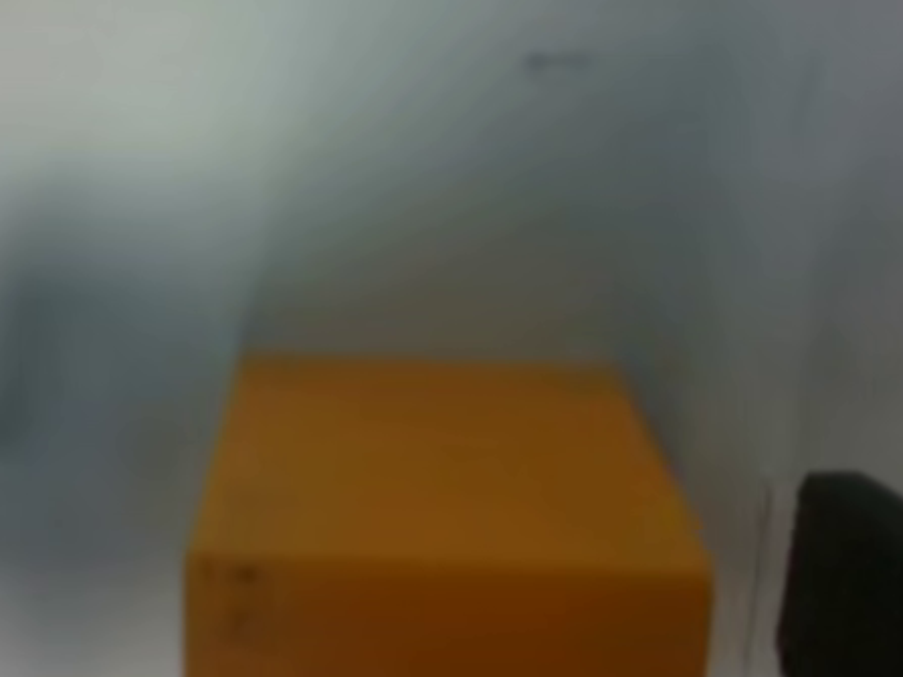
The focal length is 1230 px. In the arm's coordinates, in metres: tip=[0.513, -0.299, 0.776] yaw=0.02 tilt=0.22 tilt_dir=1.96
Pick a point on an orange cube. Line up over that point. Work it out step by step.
Orange cube: pixel (449, 544)
Where the gripper would land: (336, 546)
Error right in the picture ≈ 0.009 m
Error up in the picture ≈ 0.011 m
Picture right, in the arm's axes = (cos(yaw), sin(yaw)) = (cos(0.02), sin(0.02)) = (1.000, 0.020)
Picture up, in the arm's axes = (-sin(yaw), cos(yaw)) = (-0.020, 1.000)
Move = error right × picture right + error up × picture up = 0.009 × (1.000, 0.020) + 0.011 × (-0.020, 1.000) = (0.009, 0.011) m
Goal = tip + move = (0.513, -0.299) + (0.009, 0.011) = (0.522, -0.288) m
Distance to move = √(0.009² + 0.011²) = 0.014 m
Lined up to begin with (within 0.02 m)? 0.014 < 0.02, so yes
